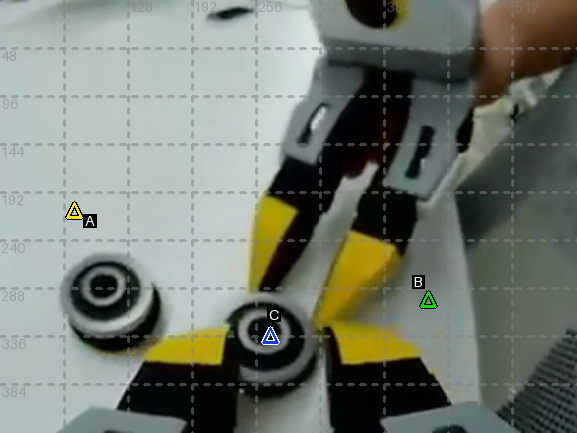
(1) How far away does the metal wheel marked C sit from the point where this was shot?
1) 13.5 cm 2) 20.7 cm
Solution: 1) 13.5 cm
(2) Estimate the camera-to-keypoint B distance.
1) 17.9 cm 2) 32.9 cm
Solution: 1) 17.9 cm
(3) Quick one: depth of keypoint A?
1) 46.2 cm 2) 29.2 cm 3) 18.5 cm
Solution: 3) 18.5 cm
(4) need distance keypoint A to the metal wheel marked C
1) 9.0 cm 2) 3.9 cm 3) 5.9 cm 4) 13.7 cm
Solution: 4) 13.7 cm
